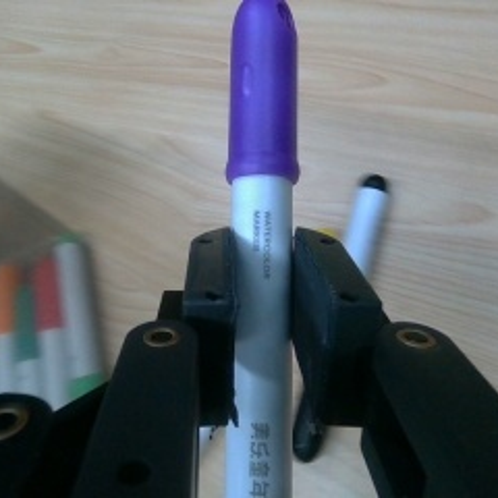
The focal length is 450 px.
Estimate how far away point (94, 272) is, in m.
0.277
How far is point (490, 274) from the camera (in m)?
0.198
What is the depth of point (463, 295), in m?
0.199
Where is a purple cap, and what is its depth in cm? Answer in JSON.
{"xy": [264, 36], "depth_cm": 10.6}
